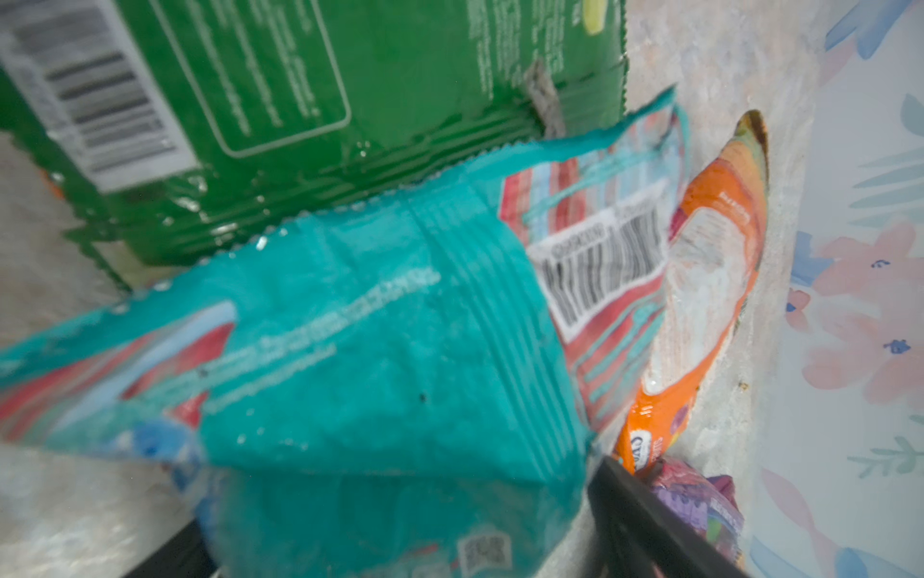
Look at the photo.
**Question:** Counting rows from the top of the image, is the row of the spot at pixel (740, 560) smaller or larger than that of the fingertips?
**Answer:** Larger

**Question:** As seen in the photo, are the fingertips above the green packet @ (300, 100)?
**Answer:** No

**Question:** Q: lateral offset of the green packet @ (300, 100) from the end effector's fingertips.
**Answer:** Left: 22 millimeters

